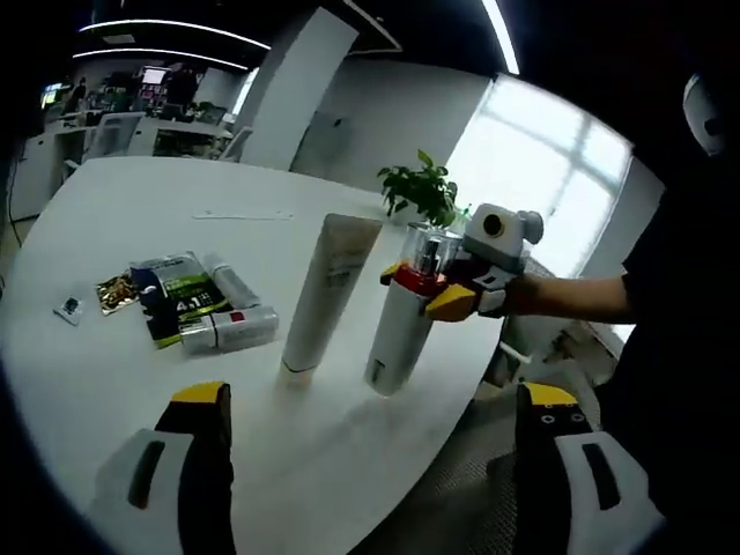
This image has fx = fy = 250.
Estimate the distance that separates the bottle at (399, 330) and the white tube at (324, 295). (in meters) No need to be exact. Digits only.

0.07

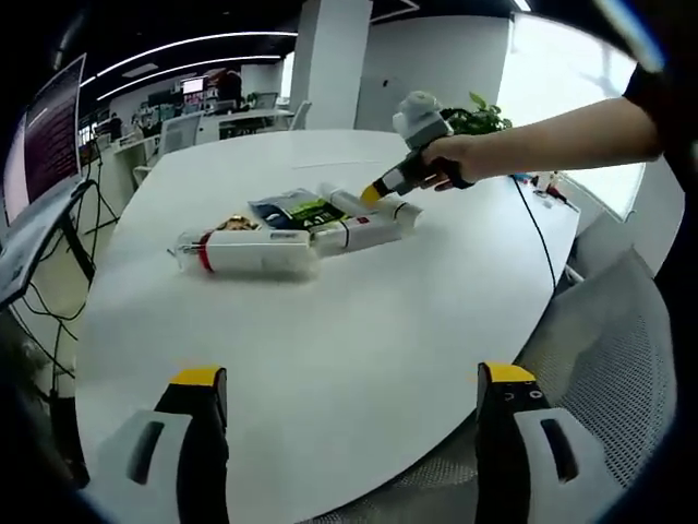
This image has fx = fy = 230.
Estimate the distance that separates the white table at (360, 328) and the spot at pixel (407, 87). (in meters) No need to be exact. Digits only.

3.48

